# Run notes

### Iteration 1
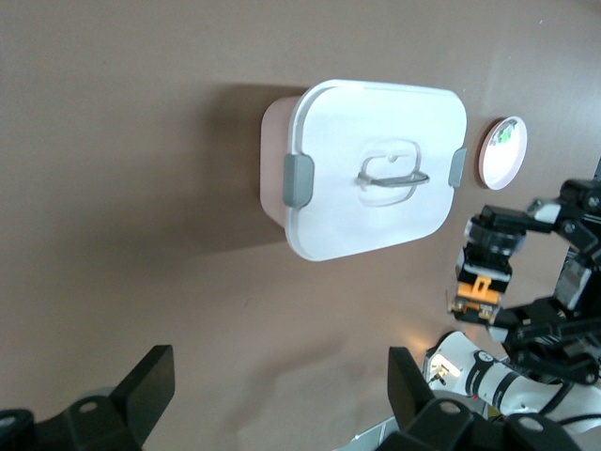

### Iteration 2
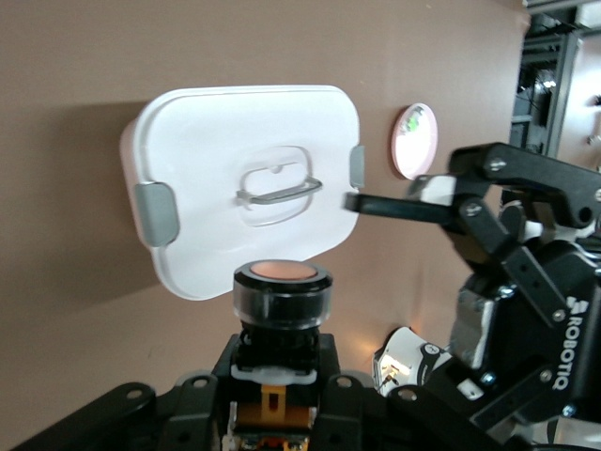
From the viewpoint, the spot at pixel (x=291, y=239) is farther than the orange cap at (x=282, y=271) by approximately 14 inches.
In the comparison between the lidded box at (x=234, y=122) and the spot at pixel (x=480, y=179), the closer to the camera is the spot at pixel (x=480, y=179).
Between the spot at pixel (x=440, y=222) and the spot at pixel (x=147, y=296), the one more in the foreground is the spot at pixel (x=440, y=222).
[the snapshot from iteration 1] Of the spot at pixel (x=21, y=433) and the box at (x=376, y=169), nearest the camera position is the spot at pixel (x=21, y=433).
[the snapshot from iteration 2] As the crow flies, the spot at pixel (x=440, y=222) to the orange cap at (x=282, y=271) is 4 inches.
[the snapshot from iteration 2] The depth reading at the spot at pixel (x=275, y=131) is 17 inches.
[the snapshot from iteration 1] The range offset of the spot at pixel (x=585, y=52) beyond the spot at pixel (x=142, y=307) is 17 inches.
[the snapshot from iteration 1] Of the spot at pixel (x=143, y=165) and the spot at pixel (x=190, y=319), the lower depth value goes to the spot at pixel (x=143, y=165).
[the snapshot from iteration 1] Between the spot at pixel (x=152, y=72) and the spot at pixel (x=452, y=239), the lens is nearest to the spot at pixel (x=152, y=72).
